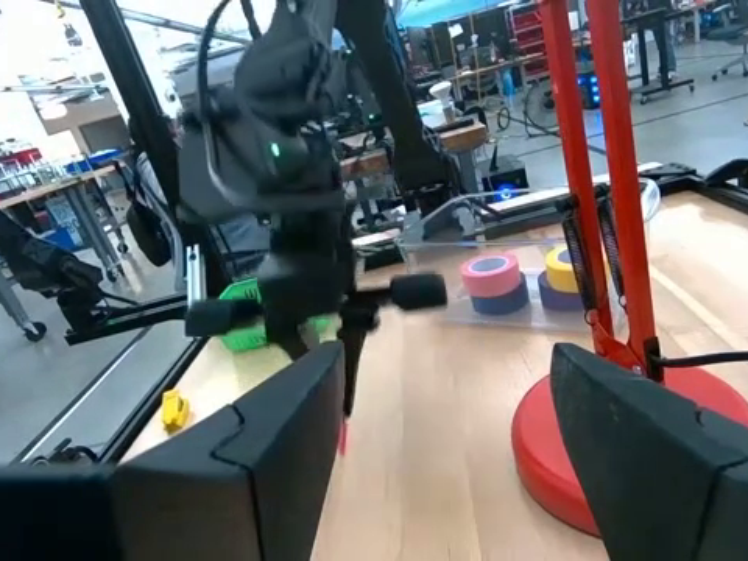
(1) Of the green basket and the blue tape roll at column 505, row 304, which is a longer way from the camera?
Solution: the green basket
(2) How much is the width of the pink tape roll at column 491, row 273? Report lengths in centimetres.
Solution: 5.6 centimeters
